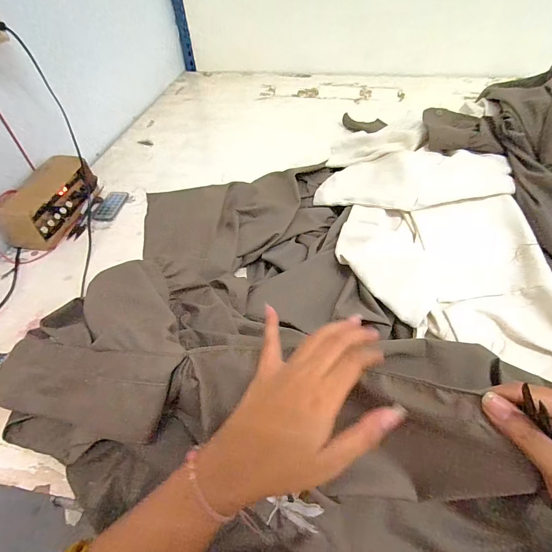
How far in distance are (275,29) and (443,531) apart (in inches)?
52.43

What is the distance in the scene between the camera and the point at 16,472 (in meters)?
0.356

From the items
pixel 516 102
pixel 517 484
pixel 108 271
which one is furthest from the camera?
pixel 516 102

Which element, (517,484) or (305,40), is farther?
(305,40)

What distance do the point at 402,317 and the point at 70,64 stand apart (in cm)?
78.4

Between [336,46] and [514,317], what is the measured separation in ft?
3.671

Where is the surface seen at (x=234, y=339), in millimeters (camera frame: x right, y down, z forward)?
(-49, 74, 384)

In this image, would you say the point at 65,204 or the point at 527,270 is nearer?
the point at 527,270

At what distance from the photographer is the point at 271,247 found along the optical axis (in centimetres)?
51.6

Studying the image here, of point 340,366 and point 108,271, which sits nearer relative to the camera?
point 340,366

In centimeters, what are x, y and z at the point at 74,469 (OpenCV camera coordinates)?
(-19.4, 18.7, 31.9)

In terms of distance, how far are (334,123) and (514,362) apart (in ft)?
2.241

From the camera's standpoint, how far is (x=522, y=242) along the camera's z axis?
428 mm

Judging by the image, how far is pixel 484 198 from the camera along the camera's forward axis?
45.4 centimetres

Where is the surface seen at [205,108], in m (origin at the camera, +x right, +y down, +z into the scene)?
(-0.203, -0.482, 0.952)

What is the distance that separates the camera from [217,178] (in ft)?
2.334

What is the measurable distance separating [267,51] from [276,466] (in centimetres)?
128.7

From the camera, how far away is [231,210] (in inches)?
23.46

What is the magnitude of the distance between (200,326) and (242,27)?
109.8 cm

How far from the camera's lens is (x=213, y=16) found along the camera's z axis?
1.021 metres

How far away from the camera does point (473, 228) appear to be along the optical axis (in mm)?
445

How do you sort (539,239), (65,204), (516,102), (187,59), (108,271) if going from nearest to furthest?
(108,271) → (539,239) → (516,102) → (65,204) → (187,59)

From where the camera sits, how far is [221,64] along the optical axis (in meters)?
1.112
